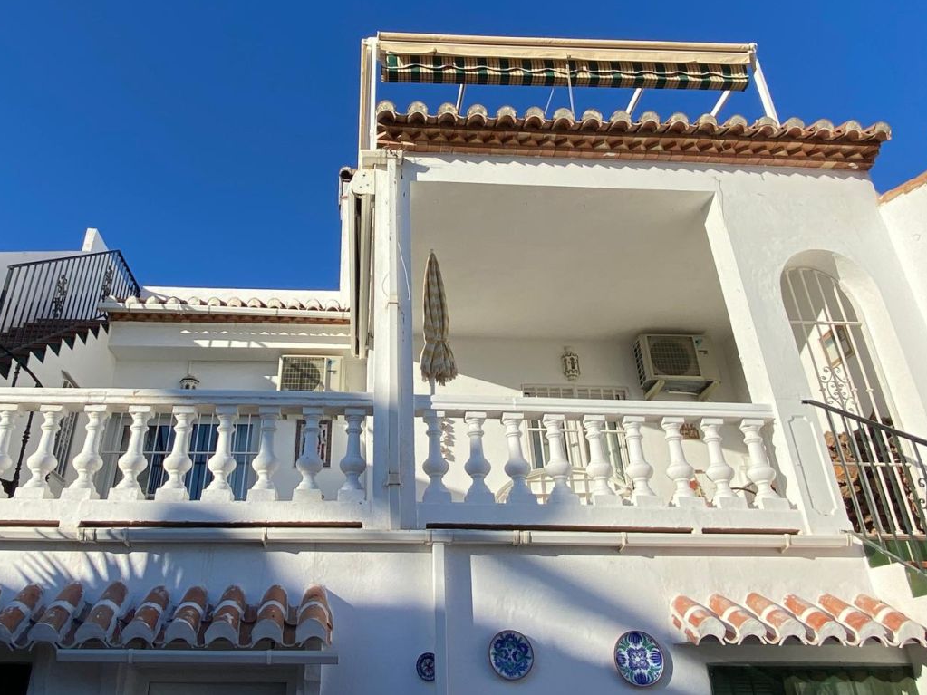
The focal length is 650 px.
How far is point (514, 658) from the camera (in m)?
4.184
